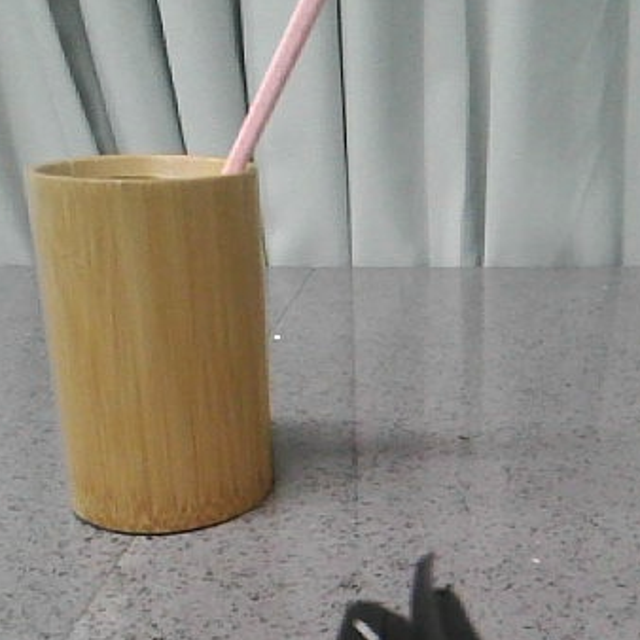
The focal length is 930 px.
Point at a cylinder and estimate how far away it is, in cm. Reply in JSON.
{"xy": [156, 341], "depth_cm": 32.3}
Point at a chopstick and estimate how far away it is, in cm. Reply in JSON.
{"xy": [279, 74], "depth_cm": 32.3}
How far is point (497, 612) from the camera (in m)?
0.300
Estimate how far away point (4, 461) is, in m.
0.419
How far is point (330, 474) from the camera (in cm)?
39.8
